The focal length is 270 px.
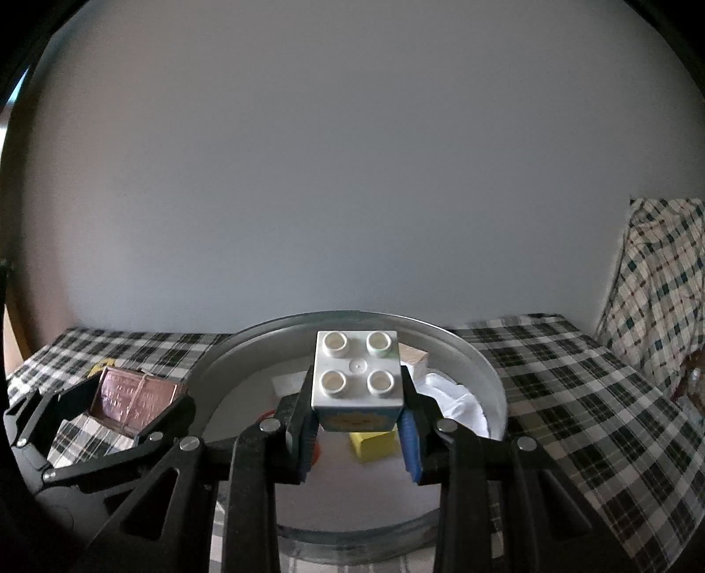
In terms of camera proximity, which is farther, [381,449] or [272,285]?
[272,285]

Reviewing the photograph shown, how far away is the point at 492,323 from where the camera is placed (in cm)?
43.1

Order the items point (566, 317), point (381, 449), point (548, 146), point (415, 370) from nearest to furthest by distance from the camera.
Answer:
point (381, 449), point (415, 370), point (548, 146), point (566, 317)

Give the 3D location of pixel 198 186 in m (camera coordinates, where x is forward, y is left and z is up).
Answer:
(0.334, 0.239, 0.178)

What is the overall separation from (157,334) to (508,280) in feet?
2.095

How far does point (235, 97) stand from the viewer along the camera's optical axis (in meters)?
0.284

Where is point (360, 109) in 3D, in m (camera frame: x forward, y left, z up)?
(0.306, -0.007, 0.269)

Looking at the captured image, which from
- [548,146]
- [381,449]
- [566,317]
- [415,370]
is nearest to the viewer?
[381,449]

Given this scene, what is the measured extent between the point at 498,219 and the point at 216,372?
1.449 feet

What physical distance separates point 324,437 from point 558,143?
0.575 m

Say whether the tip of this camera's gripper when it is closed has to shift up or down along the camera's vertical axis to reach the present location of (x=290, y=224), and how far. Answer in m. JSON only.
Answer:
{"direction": "up", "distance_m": 0.149}

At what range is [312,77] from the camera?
0.281m

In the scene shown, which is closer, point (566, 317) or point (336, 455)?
point (336, 455)

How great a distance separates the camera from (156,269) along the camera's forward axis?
0.373m

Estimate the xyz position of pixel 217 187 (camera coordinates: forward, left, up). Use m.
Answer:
(0.338, 0.204, 0.172)

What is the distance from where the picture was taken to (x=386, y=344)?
0.099 meters

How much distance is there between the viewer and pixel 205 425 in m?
0.203

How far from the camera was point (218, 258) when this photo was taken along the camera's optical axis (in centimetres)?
37.6

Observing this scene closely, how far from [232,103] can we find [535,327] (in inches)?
24.56

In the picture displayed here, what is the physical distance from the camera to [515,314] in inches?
17.47

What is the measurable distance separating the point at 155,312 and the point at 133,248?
0.125m

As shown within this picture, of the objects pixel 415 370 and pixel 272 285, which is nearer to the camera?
pixel 415 370

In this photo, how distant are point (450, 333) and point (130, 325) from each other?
565 mm

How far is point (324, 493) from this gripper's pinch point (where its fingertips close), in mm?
109

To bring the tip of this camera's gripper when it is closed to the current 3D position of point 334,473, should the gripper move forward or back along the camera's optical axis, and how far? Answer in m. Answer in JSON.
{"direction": "forward", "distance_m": 0.050}

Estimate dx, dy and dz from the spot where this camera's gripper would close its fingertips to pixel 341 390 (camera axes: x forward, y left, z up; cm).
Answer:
(-4.4, 0.6, 0.8)

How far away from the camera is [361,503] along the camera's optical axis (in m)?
0.153
